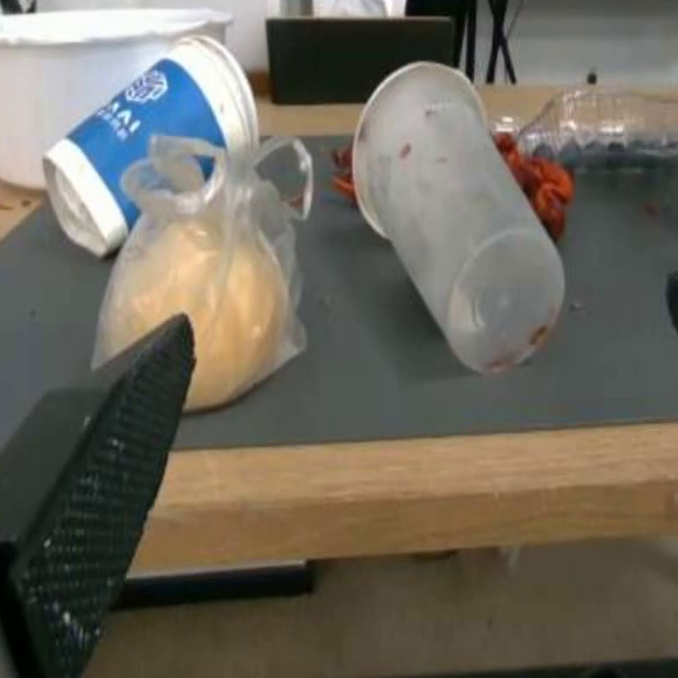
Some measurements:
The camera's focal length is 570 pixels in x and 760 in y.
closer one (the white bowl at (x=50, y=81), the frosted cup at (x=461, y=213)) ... The frosted cup
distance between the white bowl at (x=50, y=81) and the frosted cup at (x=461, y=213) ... 311 mm
